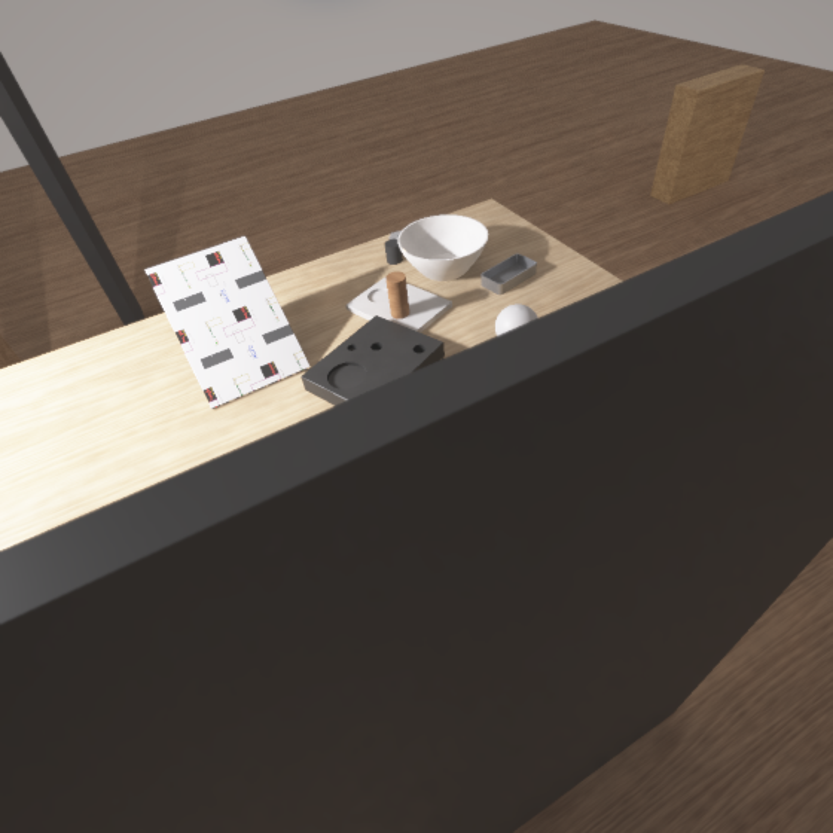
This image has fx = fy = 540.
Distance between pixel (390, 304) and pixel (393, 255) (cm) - 15.5cm
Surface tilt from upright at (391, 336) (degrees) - 90°
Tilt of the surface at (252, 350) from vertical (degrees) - 54°
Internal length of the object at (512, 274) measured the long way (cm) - 7.8cm
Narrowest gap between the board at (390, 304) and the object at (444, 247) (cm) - 2.6cm
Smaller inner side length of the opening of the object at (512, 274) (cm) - 3.9cm
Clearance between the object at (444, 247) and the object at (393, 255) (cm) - 1.4cm
